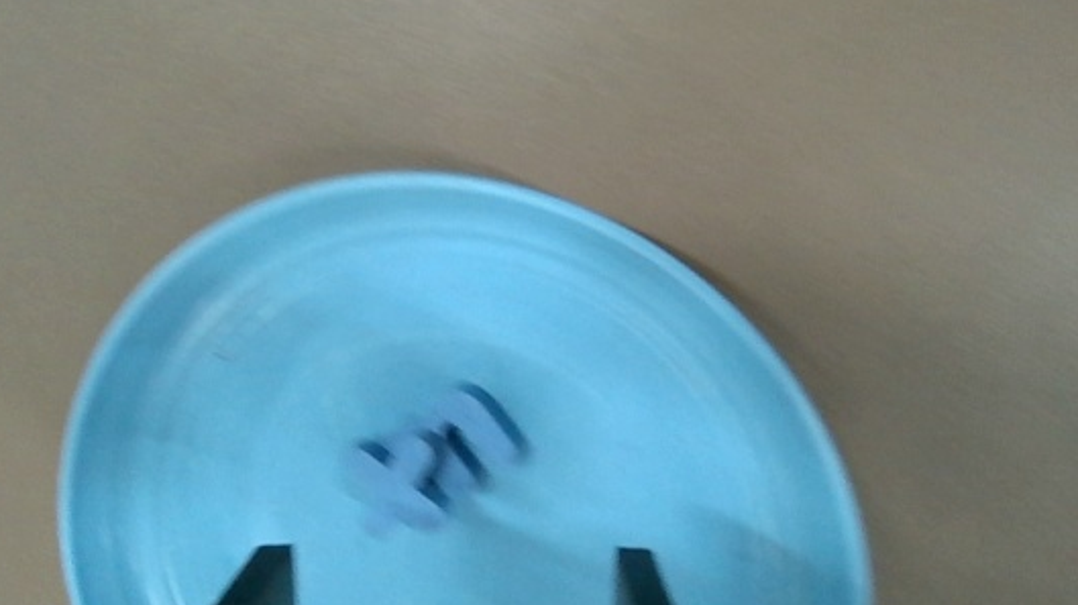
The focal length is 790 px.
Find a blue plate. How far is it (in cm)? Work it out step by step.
Position in the image: (316, 318)
Edges: (62, 482), (846, 482)
Span in the image = 846 - 62 = 784 px
True span: about 18.7 cm
Depth = focal length * true span / span in the image = 790 * 18.7 / 784 = 18.8 cm
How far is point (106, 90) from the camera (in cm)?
20.7
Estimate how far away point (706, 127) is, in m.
0.180
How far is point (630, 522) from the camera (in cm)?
19.4
